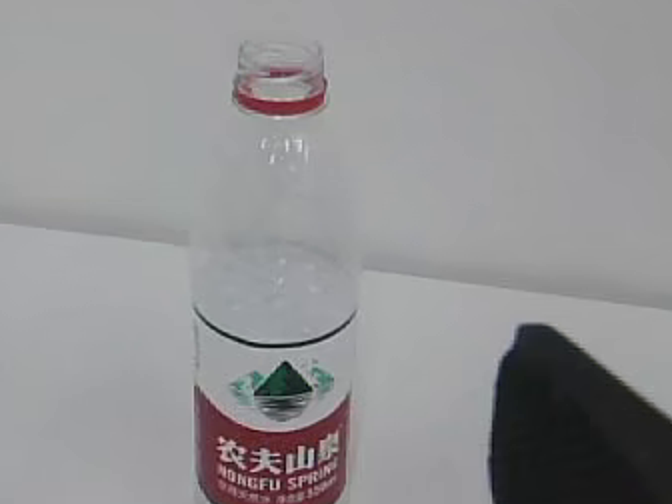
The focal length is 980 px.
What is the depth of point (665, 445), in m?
0.087
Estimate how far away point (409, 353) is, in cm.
53.0
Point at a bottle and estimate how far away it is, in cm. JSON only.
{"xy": [271, 245], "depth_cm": 33.6}
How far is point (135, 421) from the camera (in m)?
0.484
